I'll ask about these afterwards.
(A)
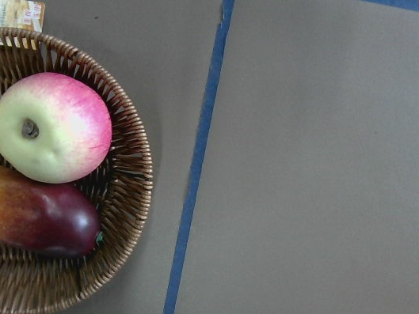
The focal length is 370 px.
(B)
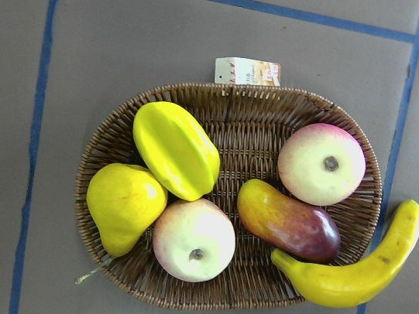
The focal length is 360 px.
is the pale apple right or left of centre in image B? right
